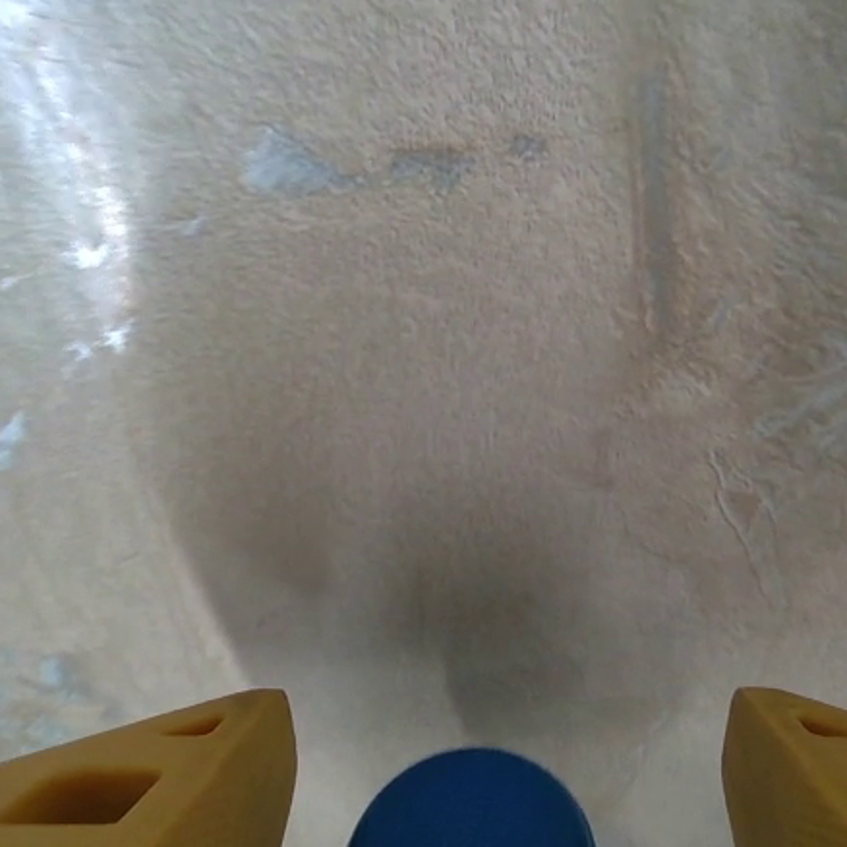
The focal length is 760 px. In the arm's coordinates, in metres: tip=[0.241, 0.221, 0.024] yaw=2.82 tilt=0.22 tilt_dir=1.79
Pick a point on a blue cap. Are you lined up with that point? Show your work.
Blue cap: pixel (472, 834)
Spot straight below the gripper: (509, 722)
Offset right in the image ≈ -0.006 m
Offset up in the image ≈ -0.004 m
Image right, in the arm's axes = (cos(yaw), sin(yaw)) = (cos(2.82), sin(2.82)) = (-0.949, 0.316)
Image up, in the arm's axes = (-sin(yaw), cos(yaw)) = (-0.316, -0.949)
Move = offset right · image right + offset up · image up = -0.006 · (-0.949, 0.316) + (-0.004) · (-0.316, -0.949) = (0.007, 0.002) m
New position = tip + move = (0.241, 0.221) + (0.007, 0.002) = (0.248, 0.223) m
Distance to move = √(0.007² + 0.002²) = 0.007 m
Lined up (within 0.02 m)? 0.007 < 0.02, so yes
